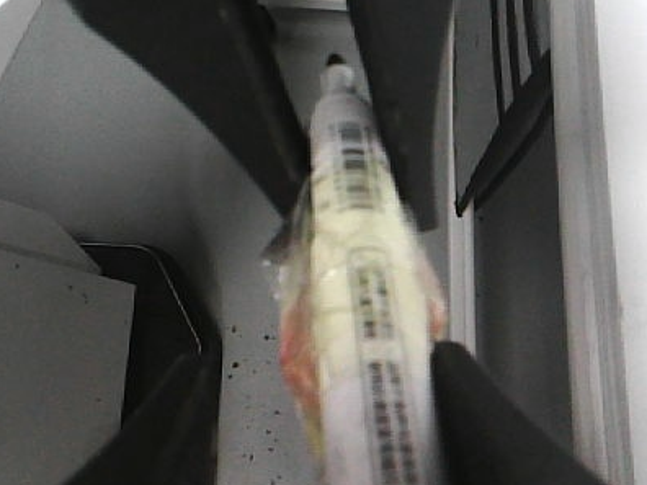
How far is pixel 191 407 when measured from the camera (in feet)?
0.317

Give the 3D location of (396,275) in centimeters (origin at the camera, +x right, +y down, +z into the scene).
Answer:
(1.0, 0.5, 11.2)

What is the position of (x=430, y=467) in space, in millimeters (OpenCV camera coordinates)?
(12, 26, 94)

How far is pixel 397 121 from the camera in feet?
0.431

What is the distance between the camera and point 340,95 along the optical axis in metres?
0.142

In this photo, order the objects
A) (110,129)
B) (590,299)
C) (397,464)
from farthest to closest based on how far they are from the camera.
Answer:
1. (110,129)
2. (590,299)
3. (397,464)

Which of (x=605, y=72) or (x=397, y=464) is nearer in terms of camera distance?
(x=397, y=464)

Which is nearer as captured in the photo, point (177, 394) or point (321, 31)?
point (177, 394)

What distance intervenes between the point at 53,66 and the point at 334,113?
1.244 meters

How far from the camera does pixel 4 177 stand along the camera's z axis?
1215mm

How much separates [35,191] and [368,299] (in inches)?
46.49

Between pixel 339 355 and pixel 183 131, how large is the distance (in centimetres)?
114.8

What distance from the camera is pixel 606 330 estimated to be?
287 millimetres

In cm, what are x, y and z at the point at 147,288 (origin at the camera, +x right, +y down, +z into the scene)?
(-21.5, 5.6, 98.8)

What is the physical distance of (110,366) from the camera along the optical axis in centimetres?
87.3

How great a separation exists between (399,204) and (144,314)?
0.884 meters

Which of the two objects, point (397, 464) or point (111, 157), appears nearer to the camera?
point (397, 464)

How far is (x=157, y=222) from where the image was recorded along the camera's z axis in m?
1.166

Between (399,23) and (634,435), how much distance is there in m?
0.204

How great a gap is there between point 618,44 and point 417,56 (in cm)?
21.7

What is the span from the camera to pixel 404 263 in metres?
0.114

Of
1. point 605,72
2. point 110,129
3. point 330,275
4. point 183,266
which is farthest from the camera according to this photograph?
point 110,129

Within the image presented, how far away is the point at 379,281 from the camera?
4.34 inches
